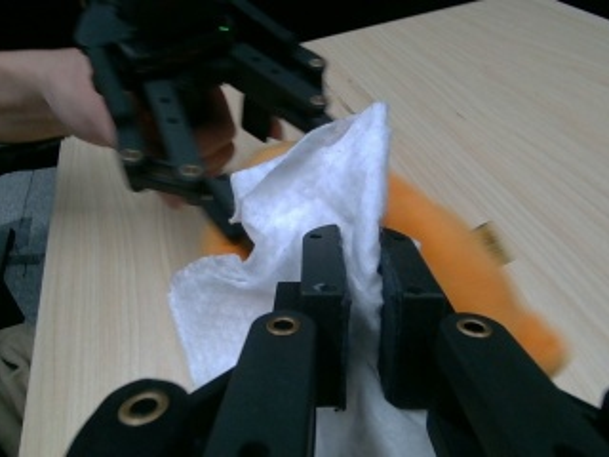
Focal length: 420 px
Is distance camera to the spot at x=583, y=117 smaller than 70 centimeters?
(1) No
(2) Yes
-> (2)
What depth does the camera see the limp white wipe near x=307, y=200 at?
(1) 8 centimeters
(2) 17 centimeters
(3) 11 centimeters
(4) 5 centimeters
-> (3)
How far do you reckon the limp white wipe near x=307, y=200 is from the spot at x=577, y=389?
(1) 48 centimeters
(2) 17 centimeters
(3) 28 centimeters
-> (2)
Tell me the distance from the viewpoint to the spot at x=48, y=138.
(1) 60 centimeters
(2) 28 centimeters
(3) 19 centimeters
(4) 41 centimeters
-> (2)
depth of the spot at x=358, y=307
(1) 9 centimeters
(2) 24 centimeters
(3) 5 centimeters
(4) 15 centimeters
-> (1)
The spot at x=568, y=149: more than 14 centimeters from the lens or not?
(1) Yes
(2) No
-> (1)
